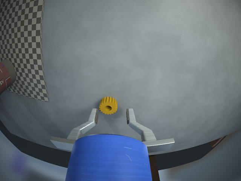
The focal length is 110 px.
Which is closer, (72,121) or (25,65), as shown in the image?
(25,65)

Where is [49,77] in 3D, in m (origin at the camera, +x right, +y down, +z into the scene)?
(-0.103, -0.019, 0.133)

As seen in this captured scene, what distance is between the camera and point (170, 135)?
221 millimetres

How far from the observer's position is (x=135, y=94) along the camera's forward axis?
6.00 inches

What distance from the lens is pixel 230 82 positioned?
14.3 centimetres

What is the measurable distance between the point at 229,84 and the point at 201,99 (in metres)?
0.087

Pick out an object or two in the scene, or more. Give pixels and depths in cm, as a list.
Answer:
- gear (109,102): 14.5 cm

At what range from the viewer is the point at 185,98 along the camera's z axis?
16.0 cm

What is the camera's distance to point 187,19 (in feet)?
0.304

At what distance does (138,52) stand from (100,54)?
0.045m

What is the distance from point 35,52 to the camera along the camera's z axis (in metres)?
0.108

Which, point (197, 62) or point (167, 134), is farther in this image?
point (167, 134)

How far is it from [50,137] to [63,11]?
0.289 m

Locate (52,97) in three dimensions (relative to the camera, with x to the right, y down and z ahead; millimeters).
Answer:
(-112, 11, 153)

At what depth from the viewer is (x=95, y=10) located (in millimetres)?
90

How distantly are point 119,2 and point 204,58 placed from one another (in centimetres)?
13.8

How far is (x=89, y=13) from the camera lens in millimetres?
92

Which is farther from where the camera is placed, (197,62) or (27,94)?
(27,94)
